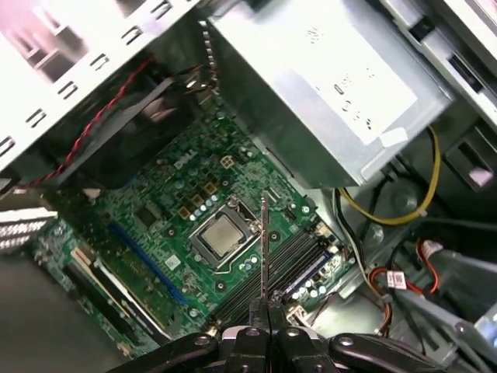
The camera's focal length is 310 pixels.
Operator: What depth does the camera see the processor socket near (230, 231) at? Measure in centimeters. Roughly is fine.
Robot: 31 cm
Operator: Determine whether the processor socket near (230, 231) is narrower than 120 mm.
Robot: yes
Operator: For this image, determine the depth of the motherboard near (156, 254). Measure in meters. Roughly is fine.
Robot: 0.32 m
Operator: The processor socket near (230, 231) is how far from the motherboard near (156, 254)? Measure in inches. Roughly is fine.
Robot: 3 in
